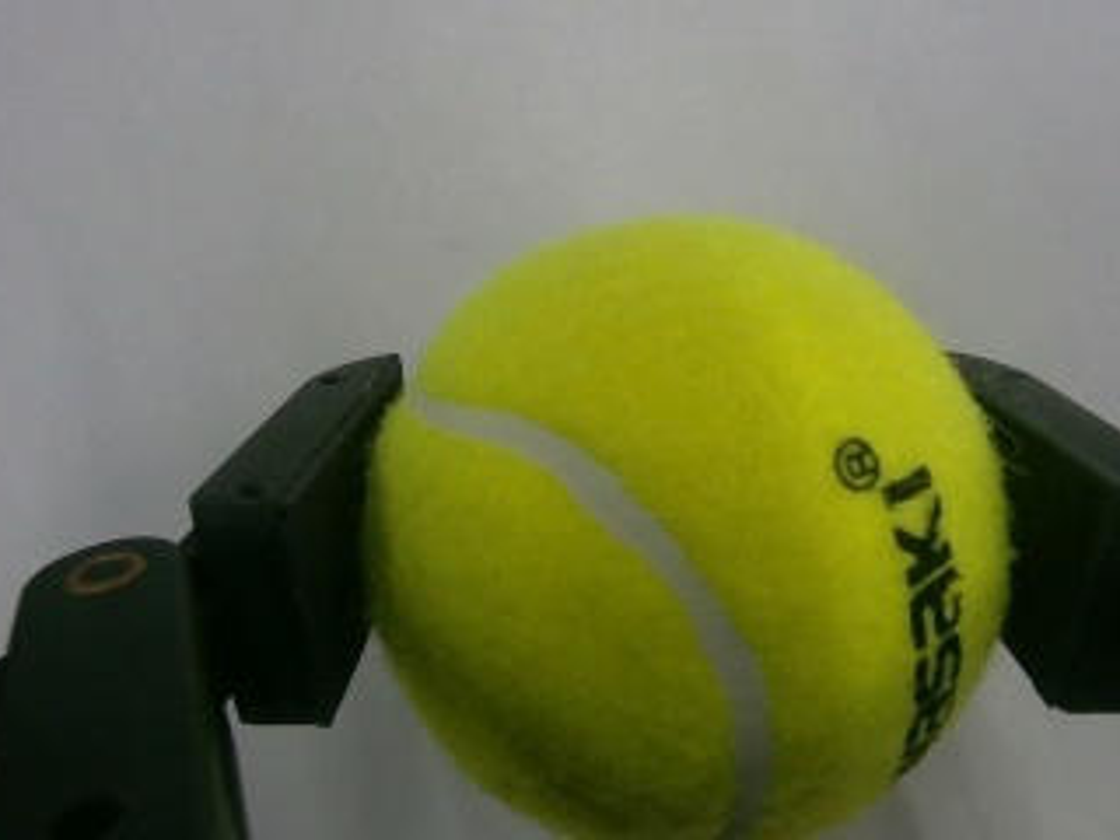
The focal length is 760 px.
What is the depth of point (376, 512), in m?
0.080
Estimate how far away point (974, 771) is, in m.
0.111
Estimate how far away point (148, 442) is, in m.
0.129
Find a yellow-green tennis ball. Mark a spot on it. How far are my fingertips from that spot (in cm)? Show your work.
Where the fingertips would meet: pixel (667, 478), depth ≈ 11.2 cm
Yellow-green tennis ball: pixel (687, 558), depth ≈ 6.4 cm
Ahead = object depth - fingertip depth = 6.4 - 11.2 = -4.8 cm
Right of the fingertips ≈ -0.2 cm
Down from the fingertips ≈ 0.3 cm
Total distance = √(ahead² + right² + down²) = √((-4.8)² + (-0.2)² + 0.3²) = 4.8 cm
